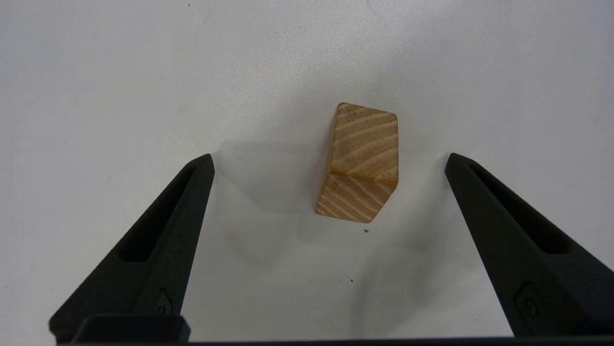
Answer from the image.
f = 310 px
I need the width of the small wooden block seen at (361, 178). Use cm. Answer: 2.5 cm
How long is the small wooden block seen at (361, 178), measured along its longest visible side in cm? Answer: 4.7 cm
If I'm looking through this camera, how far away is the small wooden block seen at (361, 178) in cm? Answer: 10.9 cm
